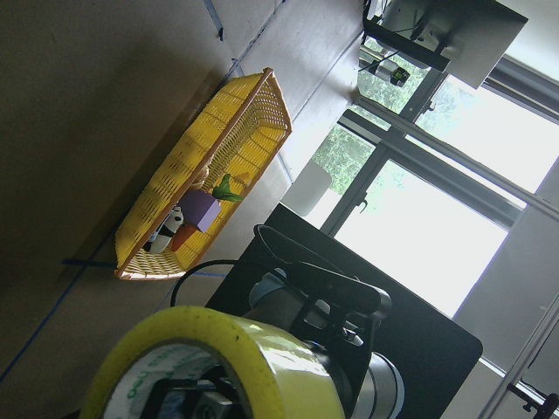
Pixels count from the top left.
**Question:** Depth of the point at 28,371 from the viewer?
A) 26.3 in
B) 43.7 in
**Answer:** A

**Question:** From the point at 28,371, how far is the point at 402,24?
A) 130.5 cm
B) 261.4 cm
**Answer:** A

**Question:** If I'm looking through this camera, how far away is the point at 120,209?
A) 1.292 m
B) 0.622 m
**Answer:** B

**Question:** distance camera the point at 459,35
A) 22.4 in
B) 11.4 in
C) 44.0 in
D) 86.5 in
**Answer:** C

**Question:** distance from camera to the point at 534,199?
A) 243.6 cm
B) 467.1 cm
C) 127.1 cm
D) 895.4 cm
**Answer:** C

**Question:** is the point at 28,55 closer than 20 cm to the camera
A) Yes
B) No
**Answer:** B

